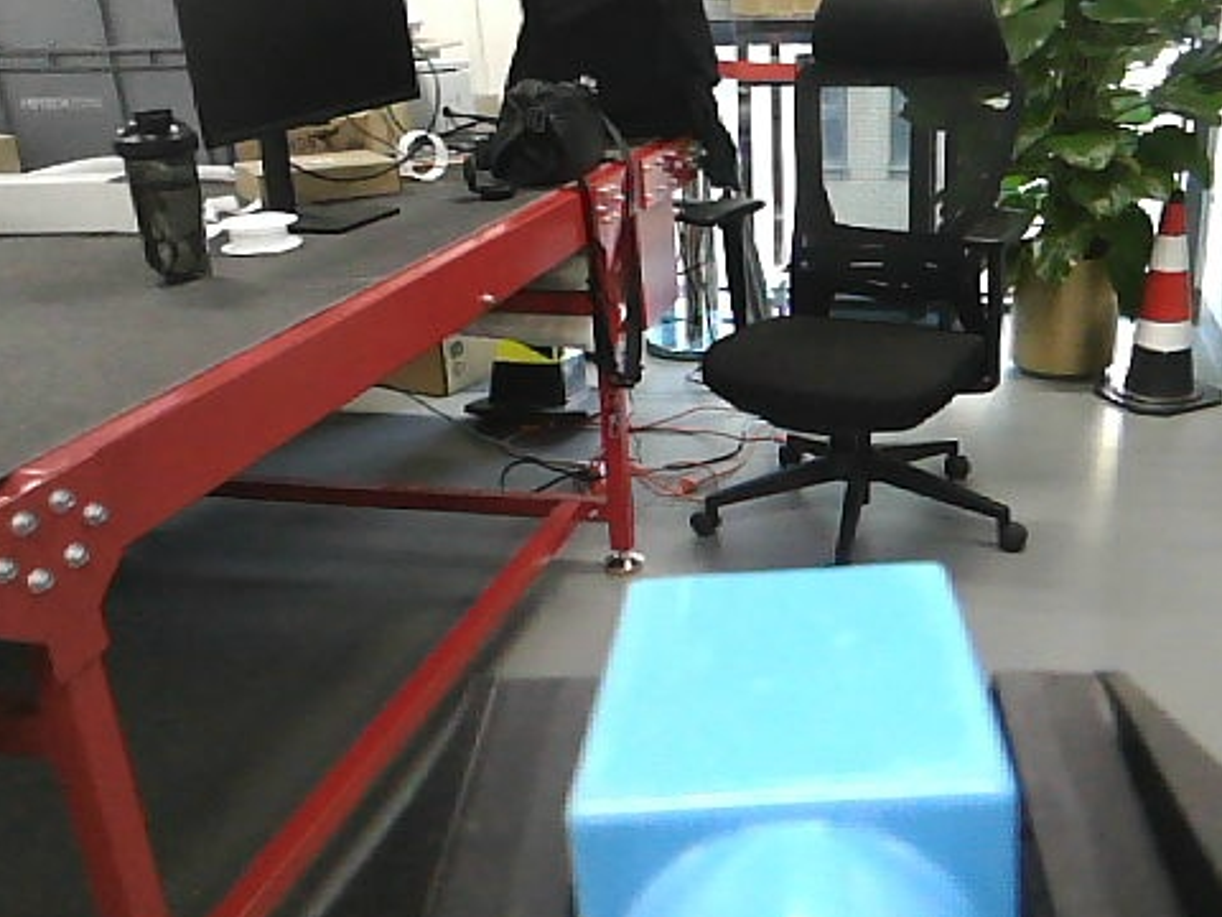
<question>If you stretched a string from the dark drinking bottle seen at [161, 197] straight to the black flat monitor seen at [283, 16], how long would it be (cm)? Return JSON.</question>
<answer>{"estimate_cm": 33.7}</answer>
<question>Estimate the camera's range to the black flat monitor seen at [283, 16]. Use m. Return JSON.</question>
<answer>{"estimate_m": 1.710}</answer>
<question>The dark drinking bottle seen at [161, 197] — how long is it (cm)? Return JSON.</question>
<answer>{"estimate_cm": 20.7}</answer>
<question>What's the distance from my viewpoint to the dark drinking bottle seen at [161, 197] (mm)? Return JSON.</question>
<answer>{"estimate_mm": 1529}</answer>
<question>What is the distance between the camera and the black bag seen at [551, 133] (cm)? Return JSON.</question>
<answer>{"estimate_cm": 203.0}</answer>
